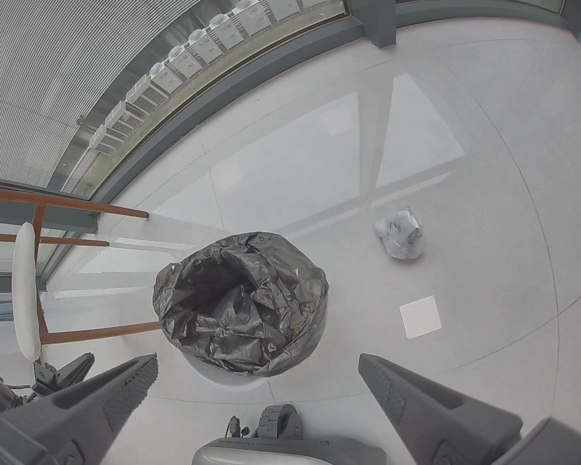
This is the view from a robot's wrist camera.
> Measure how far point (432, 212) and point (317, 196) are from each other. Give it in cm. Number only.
26.4
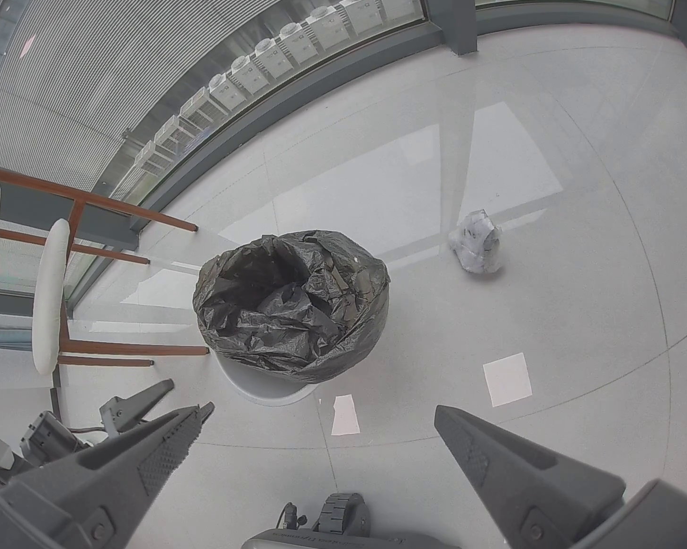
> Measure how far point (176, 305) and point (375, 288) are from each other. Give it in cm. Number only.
76.1
